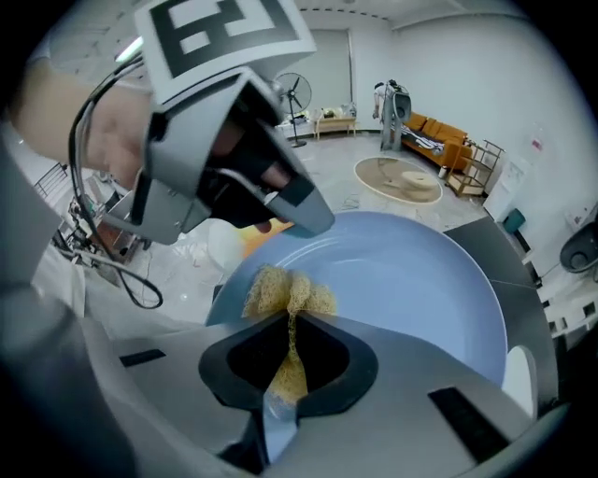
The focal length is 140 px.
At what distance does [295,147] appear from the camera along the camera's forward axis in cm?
238.1

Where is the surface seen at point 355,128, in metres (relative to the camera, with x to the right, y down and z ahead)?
(1.272, -2.455, 2.506)

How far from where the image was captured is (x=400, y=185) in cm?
61.7

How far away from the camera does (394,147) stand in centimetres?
180.9

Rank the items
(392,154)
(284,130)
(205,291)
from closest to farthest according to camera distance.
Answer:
(205,291) → (392,154) → (284,130)

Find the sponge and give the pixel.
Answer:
(286,294)

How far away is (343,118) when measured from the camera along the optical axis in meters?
2.124

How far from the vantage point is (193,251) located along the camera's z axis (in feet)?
4.213

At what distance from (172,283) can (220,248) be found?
0.915m

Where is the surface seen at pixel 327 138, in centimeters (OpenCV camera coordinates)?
(61.4, -209.0, 252.0)

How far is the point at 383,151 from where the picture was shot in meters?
1.891

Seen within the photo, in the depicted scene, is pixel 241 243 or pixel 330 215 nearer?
pixel 330 215

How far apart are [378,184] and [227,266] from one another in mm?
1232

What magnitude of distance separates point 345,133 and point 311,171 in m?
1.947

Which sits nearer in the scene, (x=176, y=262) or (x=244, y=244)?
(x=244, y=244)

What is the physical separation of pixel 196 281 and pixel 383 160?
182.4cm

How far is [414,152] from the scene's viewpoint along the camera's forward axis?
1823 mm

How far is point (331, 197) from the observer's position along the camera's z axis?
133.4cm
